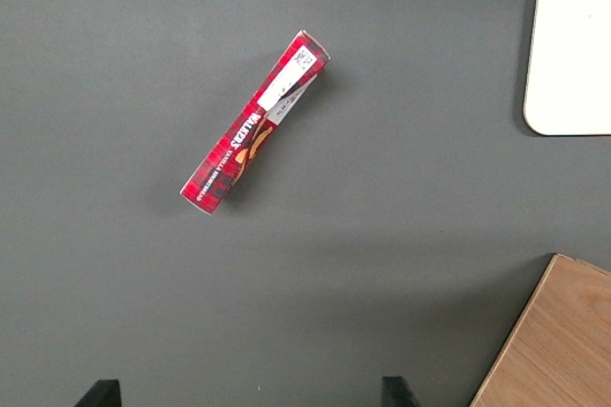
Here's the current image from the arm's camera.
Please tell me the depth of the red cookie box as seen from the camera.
464 mm
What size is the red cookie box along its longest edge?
213 mm
